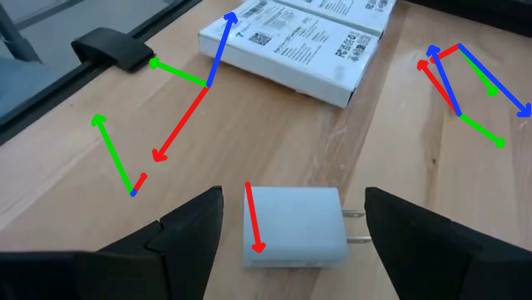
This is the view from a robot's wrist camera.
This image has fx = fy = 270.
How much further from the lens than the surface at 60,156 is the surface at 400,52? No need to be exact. 87 millimetres.
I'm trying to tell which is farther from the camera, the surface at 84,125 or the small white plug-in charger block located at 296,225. The surface at 84,125.
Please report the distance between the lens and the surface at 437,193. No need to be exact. 156 millimetres.
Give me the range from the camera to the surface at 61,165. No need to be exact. 146 millimetres.
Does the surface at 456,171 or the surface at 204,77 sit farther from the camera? The surface at 204,77.
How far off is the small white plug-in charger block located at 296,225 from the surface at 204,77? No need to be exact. 130 millimetres.
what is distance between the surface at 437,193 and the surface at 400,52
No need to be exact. 139 millimetres.
